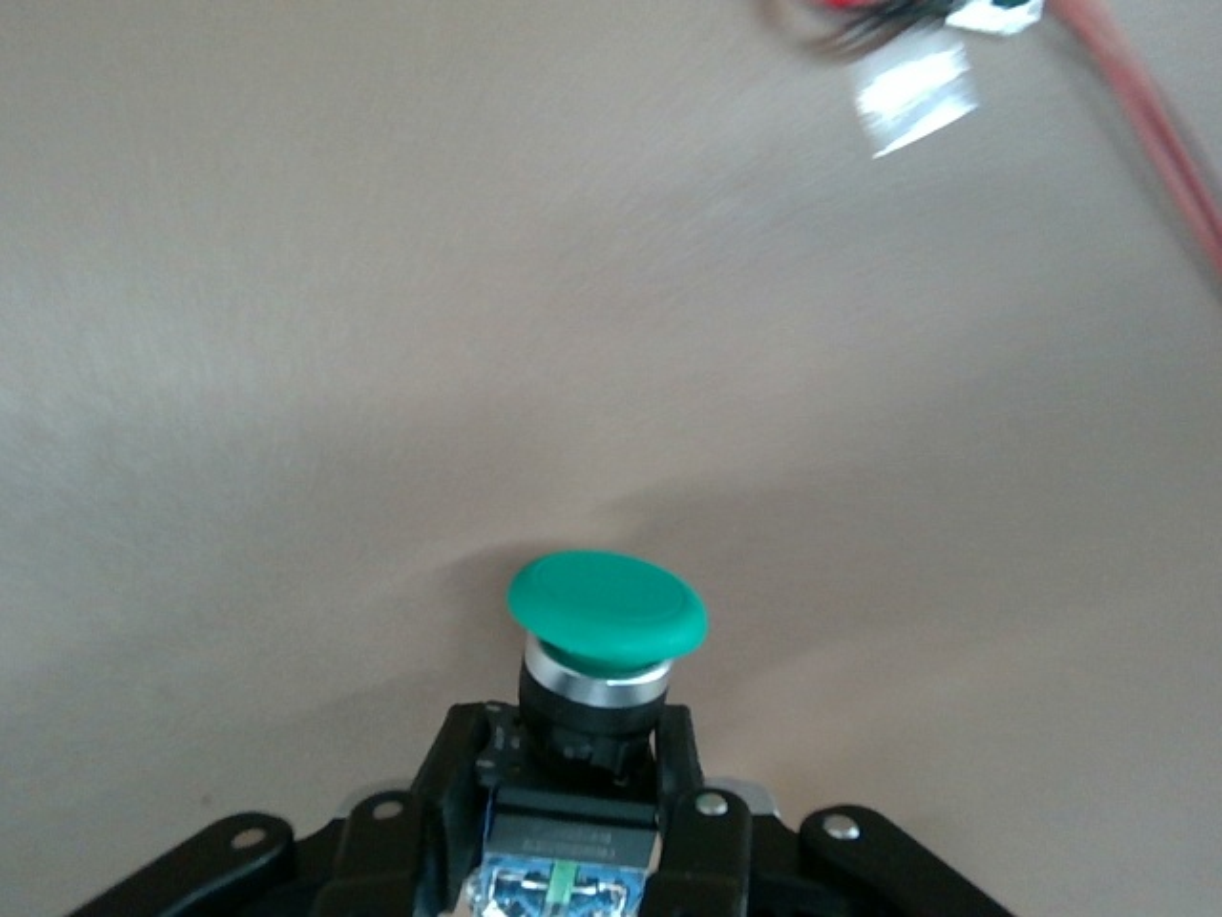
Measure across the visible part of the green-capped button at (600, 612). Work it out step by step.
True span: about 3.8 cm
Endpoints: (512, 612), (703, 612)
Span in pixels = 703 - 512 = 191 px
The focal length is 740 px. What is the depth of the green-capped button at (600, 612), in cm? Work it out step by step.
Distance = focal length * true span / span in pixels = 740 * 3.8 / 191 = 14.7 cm
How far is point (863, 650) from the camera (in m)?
0.210
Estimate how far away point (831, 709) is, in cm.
21.2
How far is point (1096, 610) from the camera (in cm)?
21.7
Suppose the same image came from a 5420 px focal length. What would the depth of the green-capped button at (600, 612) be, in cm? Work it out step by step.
Distance = focal length * true span / span in pixels = 5420 * 3.8 / 191 = 107.8 cm
